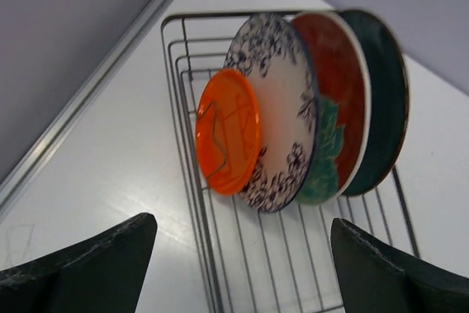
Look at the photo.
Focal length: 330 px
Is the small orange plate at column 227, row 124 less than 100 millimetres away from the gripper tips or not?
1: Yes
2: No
2
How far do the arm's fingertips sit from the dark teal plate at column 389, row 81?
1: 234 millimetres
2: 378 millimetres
1
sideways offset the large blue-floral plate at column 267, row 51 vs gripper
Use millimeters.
right 18 millimetres
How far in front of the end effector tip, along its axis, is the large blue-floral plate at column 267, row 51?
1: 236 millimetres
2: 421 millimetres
1
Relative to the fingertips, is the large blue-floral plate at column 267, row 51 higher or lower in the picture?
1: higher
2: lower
1
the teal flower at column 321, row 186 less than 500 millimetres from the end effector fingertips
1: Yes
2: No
1
